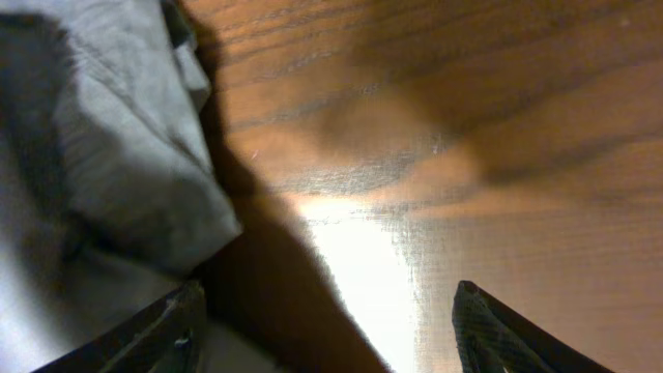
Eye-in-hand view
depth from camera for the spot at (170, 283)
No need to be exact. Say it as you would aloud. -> Fifteen centimetres.
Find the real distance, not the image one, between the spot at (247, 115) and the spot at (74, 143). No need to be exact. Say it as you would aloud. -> Eight centimetres.
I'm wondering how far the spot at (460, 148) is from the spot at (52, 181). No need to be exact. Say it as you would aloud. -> Seventeen centimetres.
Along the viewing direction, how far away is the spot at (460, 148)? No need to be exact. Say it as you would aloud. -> Thirteen centimetres.
